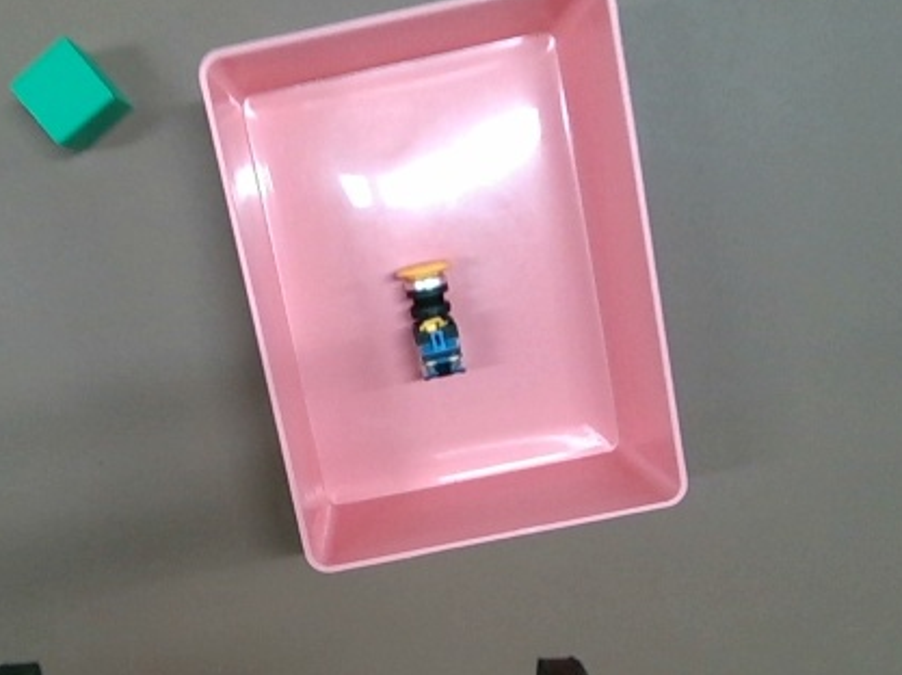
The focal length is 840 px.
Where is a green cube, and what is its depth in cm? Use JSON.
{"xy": [65, 89], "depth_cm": 52.2}
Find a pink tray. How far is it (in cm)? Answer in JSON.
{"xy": [459, 128], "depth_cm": 56.7}
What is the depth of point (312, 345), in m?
0.596
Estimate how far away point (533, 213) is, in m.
0.575
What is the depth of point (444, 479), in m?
0.611
